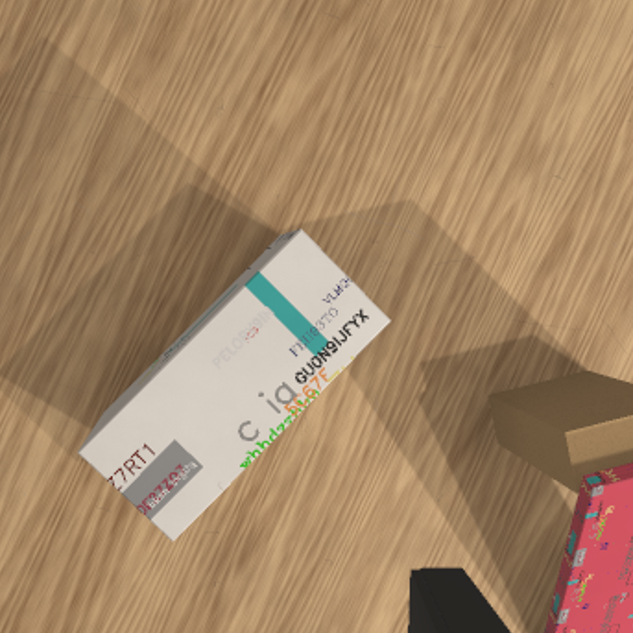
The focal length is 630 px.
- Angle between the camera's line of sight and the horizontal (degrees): 79
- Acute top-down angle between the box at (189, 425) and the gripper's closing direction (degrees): 45
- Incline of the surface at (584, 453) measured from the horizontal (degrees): 0
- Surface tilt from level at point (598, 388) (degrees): 90
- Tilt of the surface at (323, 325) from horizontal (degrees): 0
